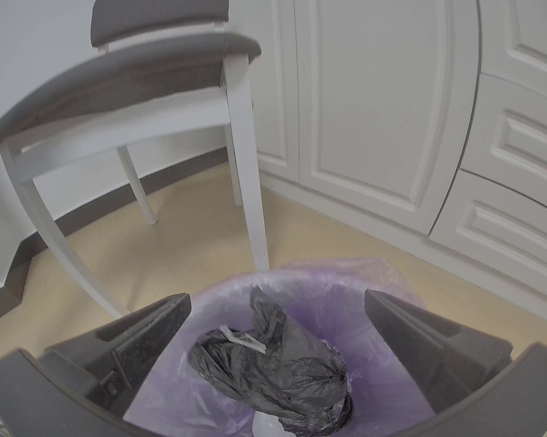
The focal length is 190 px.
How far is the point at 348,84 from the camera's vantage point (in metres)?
0.334

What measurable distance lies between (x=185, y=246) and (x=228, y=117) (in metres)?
0.448

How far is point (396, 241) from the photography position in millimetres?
453

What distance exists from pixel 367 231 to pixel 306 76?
17.85 inches

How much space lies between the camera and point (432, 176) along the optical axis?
0.309 meters

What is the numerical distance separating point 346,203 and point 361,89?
304 millimetres

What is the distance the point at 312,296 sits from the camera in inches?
5.95

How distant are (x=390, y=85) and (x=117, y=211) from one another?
105.6 cm

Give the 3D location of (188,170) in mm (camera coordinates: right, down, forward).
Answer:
(-439, -238, 893)

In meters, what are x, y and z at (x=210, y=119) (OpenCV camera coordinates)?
(-0.066, -0.102, 0.174)

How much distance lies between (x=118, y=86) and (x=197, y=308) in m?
0.209

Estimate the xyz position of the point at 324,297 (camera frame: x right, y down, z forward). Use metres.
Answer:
(0.042, 0.065, 0.148)

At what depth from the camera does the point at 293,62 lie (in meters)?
0.387

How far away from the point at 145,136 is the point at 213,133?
85.9 centimetres

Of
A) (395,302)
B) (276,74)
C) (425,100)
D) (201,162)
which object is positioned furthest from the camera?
(201,162)

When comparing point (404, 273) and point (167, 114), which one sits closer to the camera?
point (167, 114)

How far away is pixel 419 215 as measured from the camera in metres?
0.369

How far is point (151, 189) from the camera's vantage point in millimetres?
800

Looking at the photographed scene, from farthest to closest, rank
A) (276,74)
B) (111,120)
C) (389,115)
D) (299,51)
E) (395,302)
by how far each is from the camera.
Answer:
(276,74), (299,51), (389,115), (111,120), (395,302)

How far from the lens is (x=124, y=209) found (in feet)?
2.334

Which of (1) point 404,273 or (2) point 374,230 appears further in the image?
(2) point 374,230

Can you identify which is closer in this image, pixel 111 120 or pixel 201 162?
pixel 111 120

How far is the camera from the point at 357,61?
292 millimetres
